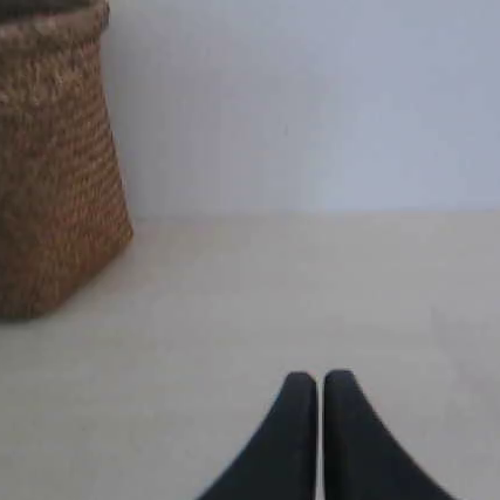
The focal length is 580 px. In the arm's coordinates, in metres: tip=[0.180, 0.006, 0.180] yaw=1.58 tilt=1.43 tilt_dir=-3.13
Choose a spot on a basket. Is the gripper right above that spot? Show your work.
Basket: at (26, 165)
Going straight down, the gripper lands: below the image
Error right in the image ≈ -0.232 m
Error up in the image ≈ 0.350 m
Image right, in the arm's axes = (cos(yaw), sin(yaw)) = (cos(1.58), sin(1.58)) = (-0.009, 1.000)
Image up, in the arm's axes = (-sin(yaw), cos(yaw)) = (-1.000, -0.009)
Move = error right × image right + error up × image up = -0.232 × (-0.009, 1.000) + 0.350 × (-1.000, -0.009) = (-0.348, -0.235) m
Target = tip + move = (0.180, 0.006) + (-0.348, -0.235) = (-0.168, -0.229) m
Distance to move = √((-0.348)² + (-0.235)²) = 0.420 m
Lined up (within 0.02 m)? 0.420 ≥ 0.02, so no
